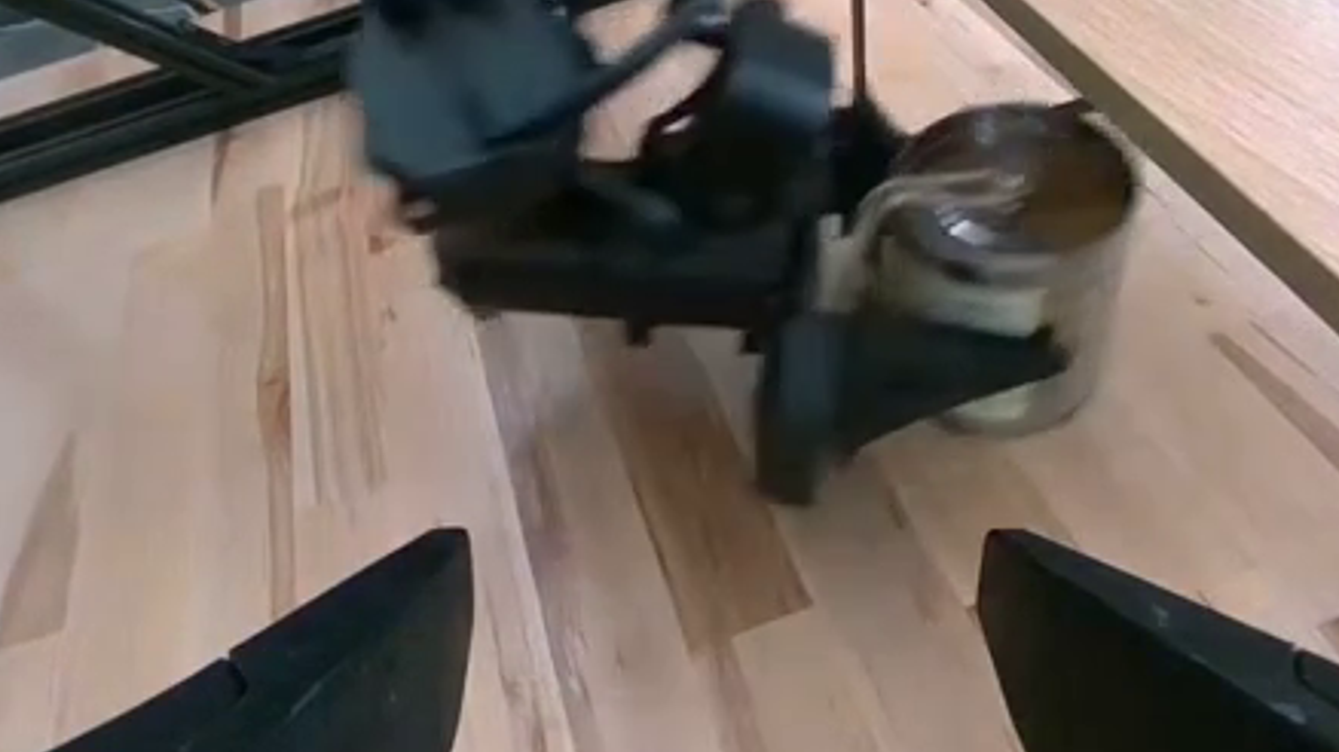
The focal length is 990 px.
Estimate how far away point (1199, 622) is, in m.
0.08
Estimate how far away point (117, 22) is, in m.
0.58
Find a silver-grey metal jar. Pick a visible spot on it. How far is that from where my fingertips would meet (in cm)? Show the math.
Where the fingertips would meet: pixel (745, 566), depth ≈ 10.9 cm
Silver-grey metal jar: pixel (1004, 206), depth ≈ 31.3 cm
Forward = object depth − fingertip depth = 31.3 − 10.9 = 20.4 cm
Right of the fingertips ≈ 10.2 cm
Down from the fingertips ≈ -7.9 cm
Total distance = √(forward² + right² + down²) = √(20.4² + 10.2² + (-7.9)²) = 24.1 cm
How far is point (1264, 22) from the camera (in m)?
0.26
